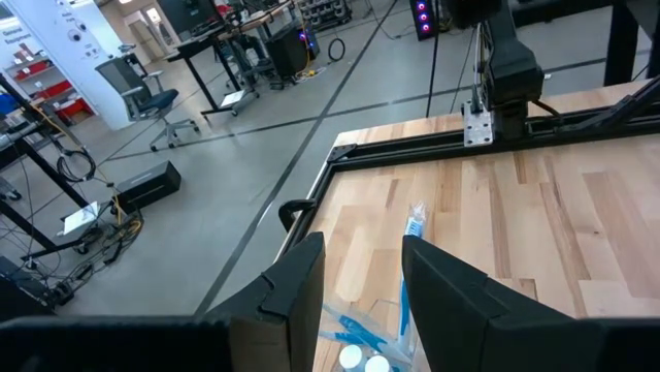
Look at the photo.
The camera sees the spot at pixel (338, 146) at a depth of 0.81 m.
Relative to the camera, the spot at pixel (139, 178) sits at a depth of 3.11 m.
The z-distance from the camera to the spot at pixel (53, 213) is 3.55 m.
